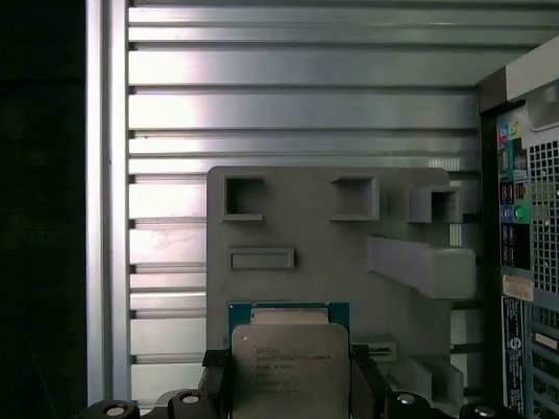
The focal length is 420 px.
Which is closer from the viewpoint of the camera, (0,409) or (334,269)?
(334,269)

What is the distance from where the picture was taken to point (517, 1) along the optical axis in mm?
394

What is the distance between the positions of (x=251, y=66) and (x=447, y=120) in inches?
7.38

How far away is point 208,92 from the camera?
37.2 centimetres

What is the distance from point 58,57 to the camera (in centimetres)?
115.6

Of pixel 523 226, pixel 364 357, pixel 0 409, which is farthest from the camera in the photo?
pixel 0 409

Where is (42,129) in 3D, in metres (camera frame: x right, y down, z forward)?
(-0.677, -0.229, 1.153)

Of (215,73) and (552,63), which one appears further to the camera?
(215,73)

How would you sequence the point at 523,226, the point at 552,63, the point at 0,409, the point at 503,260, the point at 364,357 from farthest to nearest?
1. the point at 0,409
2. the point at 503,260
3. the point at 523,226
4. the point at 552,63
5. the point at 364,357

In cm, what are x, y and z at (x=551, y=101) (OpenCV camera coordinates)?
(20.0, -8.0, 31.0)

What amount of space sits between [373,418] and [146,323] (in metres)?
0.289

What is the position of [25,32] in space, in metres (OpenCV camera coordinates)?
(-0.727, -0.506, 1.146)

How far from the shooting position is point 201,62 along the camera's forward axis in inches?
14.56

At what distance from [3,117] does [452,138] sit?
1224 mm

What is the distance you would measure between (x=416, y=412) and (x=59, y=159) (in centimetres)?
125.9

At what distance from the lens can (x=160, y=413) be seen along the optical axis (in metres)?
0.109

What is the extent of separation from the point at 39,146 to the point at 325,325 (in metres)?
1.242

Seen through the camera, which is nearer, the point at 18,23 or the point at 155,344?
the point at 155,344

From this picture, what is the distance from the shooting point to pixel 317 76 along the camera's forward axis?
1.241 feet

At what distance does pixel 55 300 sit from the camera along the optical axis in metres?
1.158

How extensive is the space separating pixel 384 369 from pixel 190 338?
173 millimetres

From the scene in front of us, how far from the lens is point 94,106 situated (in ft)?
1.187

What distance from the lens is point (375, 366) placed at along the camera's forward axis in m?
0.141
